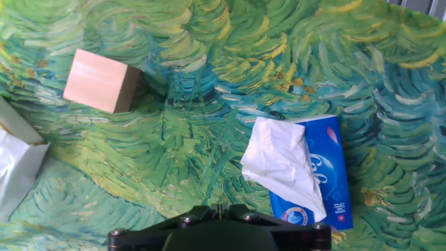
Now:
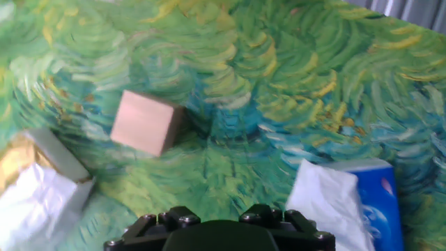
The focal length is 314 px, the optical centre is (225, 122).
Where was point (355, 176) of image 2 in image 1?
[303, 127]
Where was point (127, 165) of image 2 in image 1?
[83, 130]
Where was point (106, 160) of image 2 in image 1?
[61, 125]
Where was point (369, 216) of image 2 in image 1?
[317, 164]
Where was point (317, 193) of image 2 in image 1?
[269, 144]
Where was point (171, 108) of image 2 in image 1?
[125, 64]
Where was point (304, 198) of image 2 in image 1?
[257, 151]
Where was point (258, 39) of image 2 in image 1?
[213, 3]
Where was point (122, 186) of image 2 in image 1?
[77, 151]
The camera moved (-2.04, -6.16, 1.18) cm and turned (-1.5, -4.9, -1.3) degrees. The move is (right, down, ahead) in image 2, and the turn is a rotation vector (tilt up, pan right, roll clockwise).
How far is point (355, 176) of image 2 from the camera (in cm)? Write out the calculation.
In image 1: (303, 127)
Lens distortion: small
With the camera's turn undone = (303, 127) rotated by (1.5, 4.9, 1.3) degrees = (332, 121)
Shift in y = 121 − 176 = -55 px
Pixels from centre = 121 − 122 = -1 px
Depth = (focal length × move down − pixels from centre × move ahead) / shift = (314 × (-6.16) − (-1) × 1.18) / (-55) = (-1934.24 − (-1.18)) / (-55) = -1933.06 / (-55) = 35.1 cm
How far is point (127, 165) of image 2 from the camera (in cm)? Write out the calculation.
In image 1: (83, 130)
Lens distortion: small
With the camera's turn undone = (83, 130) rotated by (1.5, 4.9, 1.3) degrees = (114, 119)
Shift in y = 119 − 165 = -46 px
Pixels from centre = 119 − 122 = -3 px
Depth = (focal length × move down − pixels from centre × move ahead) / shift = (314 × (-6.16) − (-3) × 1.18) / (-46) = (-1934.24 − (-3.54)) / (-46) = -1930.7 / (-46) = 42.0 cm
